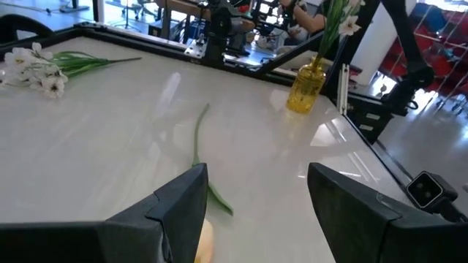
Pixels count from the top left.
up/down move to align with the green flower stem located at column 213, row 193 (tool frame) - 111 millimeters down
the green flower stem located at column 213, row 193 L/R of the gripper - left
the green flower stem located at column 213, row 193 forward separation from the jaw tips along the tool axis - 150 millimeters
